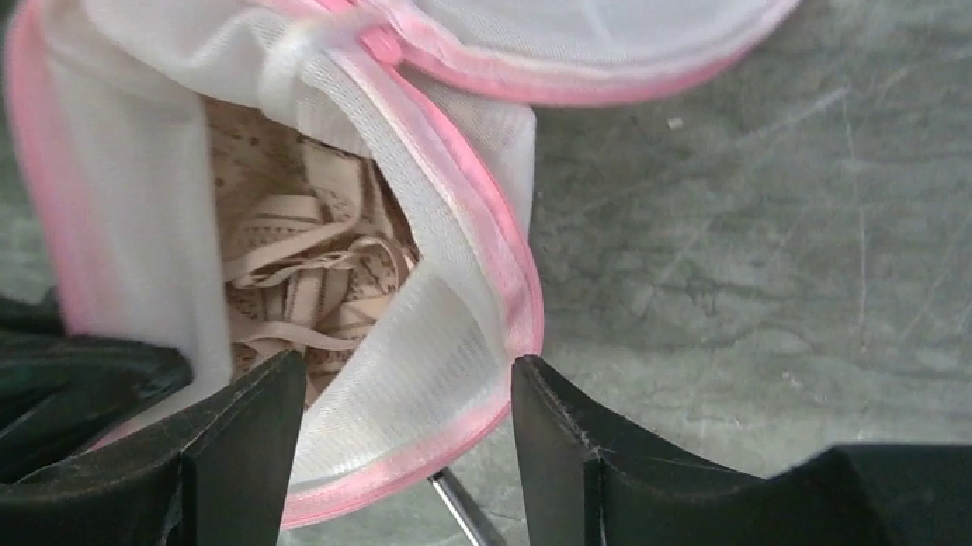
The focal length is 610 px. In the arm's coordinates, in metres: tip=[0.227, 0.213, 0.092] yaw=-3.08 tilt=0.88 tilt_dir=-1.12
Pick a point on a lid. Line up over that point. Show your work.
Lid: at (541, 30)
Spot straight below the gripper: (439, 354)
Gap right in the picture ≈ 0.022 m
Gap up in the picture ≈ 0.091 m
Picture right, in the arm's axes = (cos(yaw), sin(yaw)) = (cos(-3.08), sin(-3.08)) = (-0.998, -0.062)
Picture up, in the arm's axes = (-sin(yaw), cos(yaw)) = (0.062, -0.998)
Move = gap right × picture right + gap up × picture up = 0.022 × (-0.998, -0.062) + 0.091 × (0.062, -0.998) = (-0.016, -0.092) m
New position = tip + move = (0.227, 0.213) + (-0.016, -0.092) = (0.211, 0.121) m
Length of the move = √((-0.016)² + (-0.092)²) = 0.093 m
Lined up already (within 0.02 m)? 0.093 ≥ 0.02, so no
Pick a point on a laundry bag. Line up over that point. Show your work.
Laundry bag: at (268, 163)
Spot straight below the gripper: (439, 354)
Gap right in the picture ≈ -0.069 m
Gap up in the picture ≈ 0.056 m
Picture right, in the arm's axes = (cos(yaw), sin(yaw)) = (cos(-3.08), sin(-3.08)) = (-0.998, -0.062)
Picture up, in the arm's axes = (-sin(yaw), cos(yaw)) = (0.062, -0.998)
Move = gap right × picture right + gap up × picture up = -0.069 × (-0.998, -0.062) + 0.056 × (0.062, -0.998) = (0.072, -0.052) m
New position = tip + move = (0.227, 0.213) + (0.072, -0.052) = (0.299, 0.161) m
Length of the move = √(0.072² + (-0.052)²) = 0.089 m
Lined up already (within 0.02 m)? 0.089 ≥ 0.02, so no
